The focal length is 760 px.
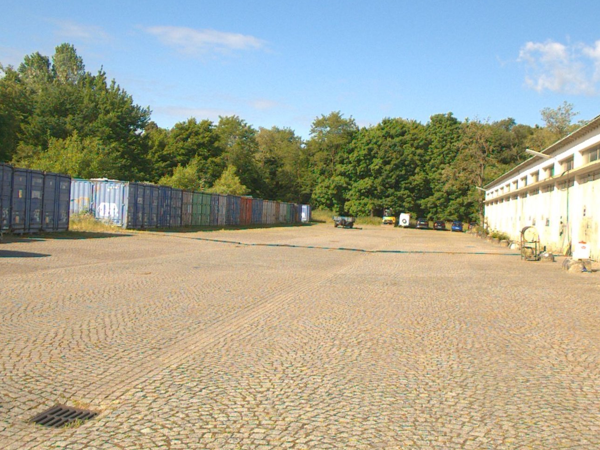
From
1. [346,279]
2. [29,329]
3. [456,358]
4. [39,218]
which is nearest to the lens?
[456,358]

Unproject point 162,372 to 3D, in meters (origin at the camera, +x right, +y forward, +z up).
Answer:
(-1.37, 7.54, -1.40)

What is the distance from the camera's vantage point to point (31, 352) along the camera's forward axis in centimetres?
789

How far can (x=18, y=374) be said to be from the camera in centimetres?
701

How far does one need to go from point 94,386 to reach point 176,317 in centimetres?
428

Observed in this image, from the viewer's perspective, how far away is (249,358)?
830 centimetres

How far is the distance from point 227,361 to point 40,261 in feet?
43.8

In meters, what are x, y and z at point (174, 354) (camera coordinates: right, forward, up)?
(-1.41, 8.53, -1.39)

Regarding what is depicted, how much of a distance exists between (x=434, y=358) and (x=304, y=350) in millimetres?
1491

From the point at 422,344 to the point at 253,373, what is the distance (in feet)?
9.10

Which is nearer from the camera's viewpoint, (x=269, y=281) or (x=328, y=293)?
(x=328, y=293)

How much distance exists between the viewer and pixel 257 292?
15.1m

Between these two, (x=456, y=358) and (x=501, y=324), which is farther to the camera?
(x=501, y=324)

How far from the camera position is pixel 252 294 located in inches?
575

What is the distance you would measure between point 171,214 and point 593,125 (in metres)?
27.2

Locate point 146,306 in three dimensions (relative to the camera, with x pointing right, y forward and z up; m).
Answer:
(-2.41, 11.86, -1.22)

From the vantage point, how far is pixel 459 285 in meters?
17.8

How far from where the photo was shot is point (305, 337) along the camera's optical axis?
32.5 ft

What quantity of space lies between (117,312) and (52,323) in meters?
1.38

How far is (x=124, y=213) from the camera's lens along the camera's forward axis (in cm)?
4180

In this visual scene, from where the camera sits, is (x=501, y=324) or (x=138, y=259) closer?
(x=501, y=324)

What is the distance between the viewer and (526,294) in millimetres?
15930

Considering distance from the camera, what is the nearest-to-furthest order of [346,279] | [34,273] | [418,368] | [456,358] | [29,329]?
[418,368] < [456,358] < [29,329] < [34,273] < [346,279]
